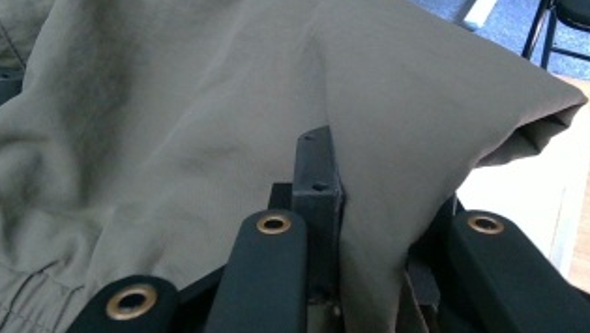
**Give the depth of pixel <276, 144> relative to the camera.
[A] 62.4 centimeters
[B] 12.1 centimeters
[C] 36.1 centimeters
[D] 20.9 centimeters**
B

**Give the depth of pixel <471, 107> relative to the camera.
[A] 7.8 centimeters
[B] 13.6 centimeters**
A

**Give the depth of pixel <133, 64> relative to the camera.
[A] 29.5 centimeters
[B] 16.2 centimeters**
B

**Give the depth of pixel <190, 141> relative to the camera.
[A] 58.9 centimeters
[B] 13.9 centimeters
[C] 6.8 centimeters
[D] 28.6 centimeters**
B

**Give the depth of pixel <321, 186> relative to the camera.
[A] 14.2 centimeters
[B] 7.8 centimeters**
B

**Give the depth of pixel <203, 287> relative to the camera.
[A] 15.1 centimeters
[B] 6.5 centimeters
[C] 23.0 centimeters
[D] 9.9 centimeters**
B

